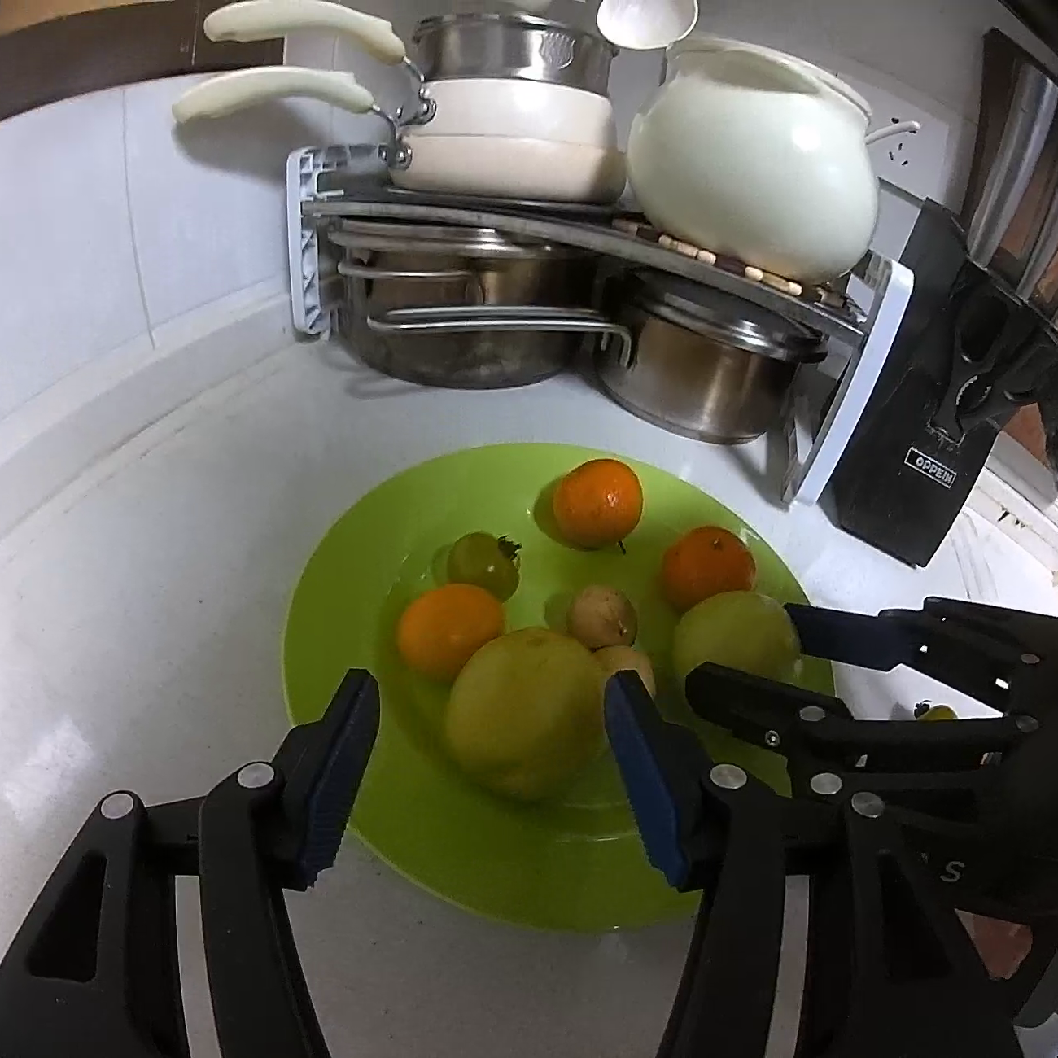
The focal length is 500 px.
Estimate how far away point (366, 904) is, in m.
0.121
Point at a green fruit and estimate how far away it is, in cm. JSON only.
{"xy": [522, 721], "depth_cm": 12.1}
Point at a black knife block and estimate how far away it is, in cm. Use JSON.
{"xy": [902, 483], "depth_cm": 23.1}
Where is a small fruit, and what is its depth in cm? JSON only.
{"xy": [449, 622], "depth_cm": 15.8}
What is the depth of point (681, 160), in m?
0.177
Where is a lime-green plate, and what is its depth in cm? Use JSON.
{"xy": [567, 861], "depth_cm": 12.6}
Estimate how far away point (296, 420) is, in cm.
29.5
